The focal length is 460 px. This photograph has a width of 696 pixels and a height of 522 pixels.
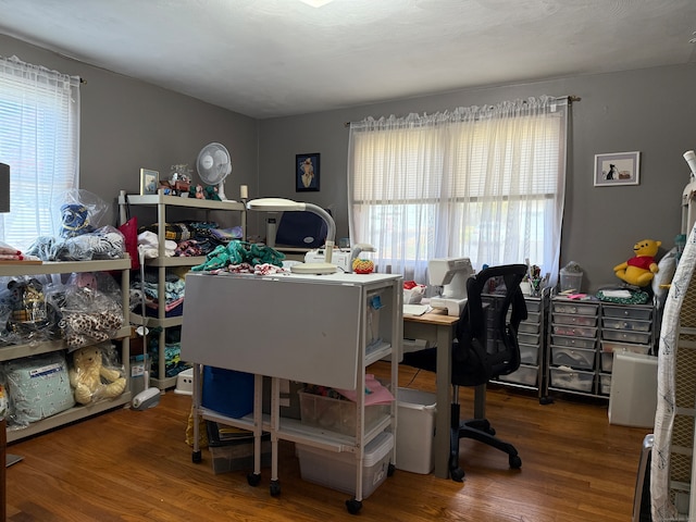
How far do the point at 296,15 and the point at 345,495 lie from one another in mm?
2465

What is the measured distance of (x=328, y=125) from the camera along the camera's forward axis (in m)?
4.60

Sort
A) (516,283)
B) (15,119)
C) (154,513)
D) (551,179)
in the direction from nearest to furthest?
(154,513), (516,283), (15,119), (551,179)

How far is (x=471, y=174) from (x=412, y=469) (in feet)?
8.18

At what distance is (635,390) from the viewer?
9.52 ft

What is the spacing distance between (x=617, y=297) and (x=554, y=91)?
65.4 inches

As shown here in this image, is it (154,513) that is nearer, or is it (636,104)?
(154,513)

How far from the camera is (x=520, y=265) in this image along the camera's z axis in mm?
2275

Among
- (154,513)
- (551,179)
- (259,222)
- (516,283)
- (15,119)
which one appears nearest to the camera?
(154,513)

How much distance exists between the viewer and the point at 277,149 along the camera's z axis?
488cm

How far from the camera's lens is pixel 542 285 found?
351cm

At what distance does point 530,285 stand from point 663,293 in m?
0.83

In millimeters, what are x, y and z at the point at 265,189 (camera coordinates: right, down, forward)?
(-894, -776, 4988)

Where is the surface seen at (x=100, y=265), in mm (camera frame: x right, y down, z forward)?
(-1580, 31, 2924)

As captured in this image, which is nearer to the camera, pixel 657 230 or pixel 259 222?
pixel 657 230

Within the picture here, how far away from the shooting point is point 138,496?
2047 mm

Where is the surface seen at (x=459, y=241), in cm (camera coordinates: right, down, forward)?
(96, -16, 395)

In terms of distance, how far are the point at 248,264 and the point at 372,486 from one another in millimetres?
1194

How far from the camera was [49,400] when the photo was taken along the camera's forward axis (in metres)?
2.63

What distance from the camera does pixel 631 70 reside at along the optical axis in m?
3.36

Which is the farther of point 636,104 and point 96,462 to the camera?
point 636,104

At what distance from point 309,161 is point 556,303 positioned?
8.88ft

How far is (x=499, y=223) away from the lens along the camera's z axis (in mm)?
3768
